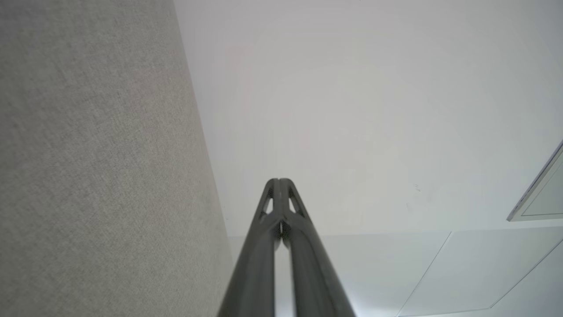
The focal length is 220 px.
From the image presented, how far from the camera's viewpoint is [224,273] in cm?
51.8

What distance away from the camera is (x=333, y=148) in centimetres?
61.3

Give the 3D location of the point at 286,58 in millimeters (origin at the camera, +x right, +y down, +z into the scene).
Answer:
(12, -214, 502)

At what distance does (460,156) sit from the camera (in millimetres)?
584

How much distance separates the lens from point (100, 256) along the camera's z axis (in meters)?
0.165

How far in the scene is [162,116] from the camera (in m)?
0.261

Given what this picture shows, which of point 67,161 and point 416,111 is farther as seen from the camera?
point 416,111

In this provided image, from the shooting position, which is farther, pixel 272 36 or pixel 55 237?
pixel 272 36

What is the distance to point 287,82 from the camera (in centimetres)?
52.9

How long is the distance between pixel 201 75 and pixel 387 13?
437 mm

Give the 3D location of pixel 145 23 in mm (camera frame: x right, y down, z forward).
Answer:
(-153, -143, 237)

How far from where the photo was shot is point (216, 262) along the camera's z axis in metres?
0.445

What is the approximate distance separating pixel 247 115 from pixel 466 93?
537 mm

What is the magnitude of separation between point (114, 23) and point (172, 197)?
0.194 meters

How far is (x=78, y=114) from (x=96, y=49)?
0.058 meters

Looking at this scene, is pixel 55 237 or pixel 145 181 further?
pixel 145 181

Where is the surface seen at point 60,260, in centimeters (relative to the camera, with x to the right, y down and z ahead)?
(-14.8, 7.4, 13.4)

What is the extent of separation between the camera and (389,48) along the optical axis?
1.529 ft

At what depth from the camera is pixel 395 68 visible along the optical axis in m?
0.486

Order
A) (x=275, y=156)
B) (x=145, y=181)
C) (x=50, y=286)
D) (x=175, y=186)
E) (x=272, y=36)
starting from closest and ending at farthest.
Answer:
(x=50, y=286), (x=145, y=181), (x=175, y=186), (x=272, y=36), (x=275, y=156)

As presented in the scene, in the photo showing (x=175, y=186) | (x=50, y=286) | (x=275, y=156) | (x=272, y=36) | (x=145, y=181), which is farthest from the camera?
(x=275, y=156)

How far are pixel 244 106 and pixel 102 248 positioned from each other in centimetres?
45.3

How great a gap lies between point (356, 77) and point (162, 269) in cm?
51.5
